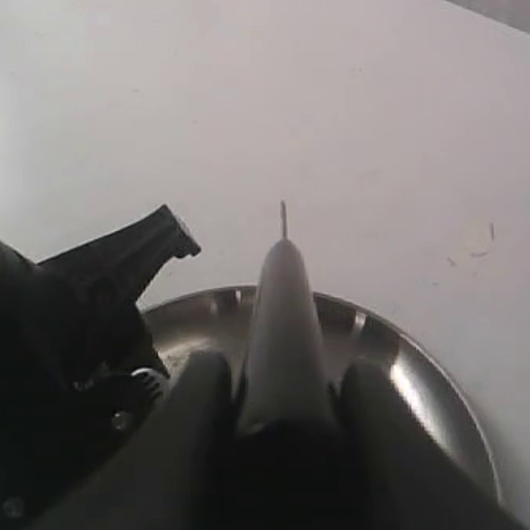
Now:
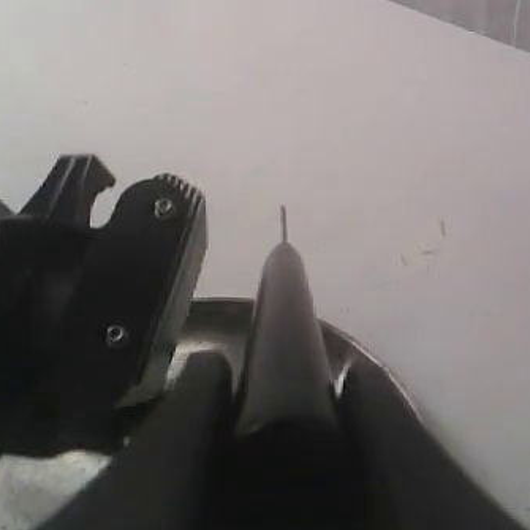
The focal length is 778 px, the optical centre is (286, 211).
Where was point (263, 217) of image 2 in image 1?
[310, 212]
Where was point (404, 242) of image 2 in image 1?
[453, 243]
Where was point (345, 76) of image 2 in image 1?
[397, 73]
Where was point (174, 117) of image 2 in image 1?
[224, 109]
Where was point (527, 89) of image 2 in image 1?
out of view
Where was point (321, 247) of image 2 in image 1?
[369, 244]
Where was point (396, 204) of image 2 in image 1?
[446, 204]
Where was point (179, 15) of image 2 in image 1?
[231, 6]
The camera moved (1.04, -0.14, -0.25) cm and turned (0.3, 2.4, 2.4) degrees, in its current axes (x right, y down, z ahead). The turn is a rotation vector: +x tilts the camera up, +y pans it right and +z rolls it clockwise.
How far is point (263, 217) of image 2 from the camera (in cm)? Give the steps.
Same point in image 1: (310, 212)
Lens distortion: small
Without the rotation = (310, 212) rotated by (-0.3, -2.4, -2.4) degrees = (278, 216)
Parallax in x = 278 - 263 = 15 px
Pixels from centre = 278 - 286 = -8 px
Depth = (focal length · move right - pixels from centre · move ahead) / parallax = (778 · 1.04 - (-8) · (-0.25)) / 15 = (809.12 - 2) / 15 = 807.12 / 15 = 53.8 cm
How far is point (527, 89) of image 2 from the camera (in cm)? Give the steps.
Same point in image 1: out of view, so can't triangulate
Depth ≈ 61.9 cm
